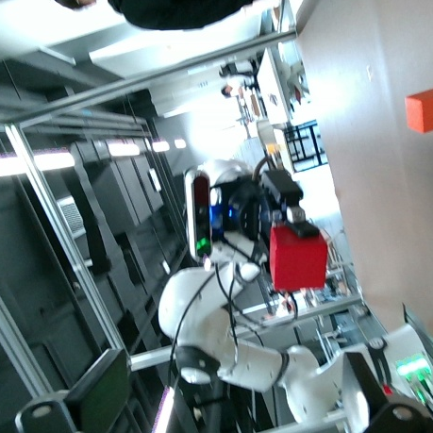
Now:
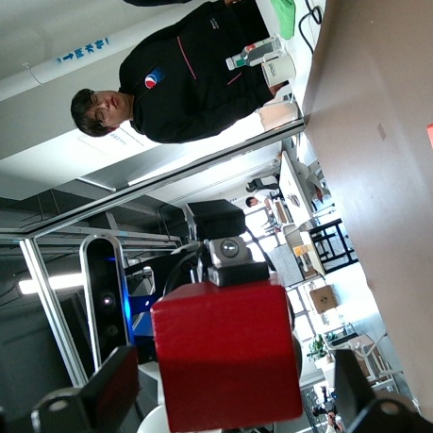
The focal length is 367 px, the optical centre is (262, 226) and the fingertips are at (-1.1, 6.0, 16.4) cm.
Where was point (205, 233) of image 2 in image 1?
[284, 200]
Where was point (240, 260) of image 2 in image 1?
[302, 220]
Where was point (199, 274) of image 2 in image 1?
[274, 217]
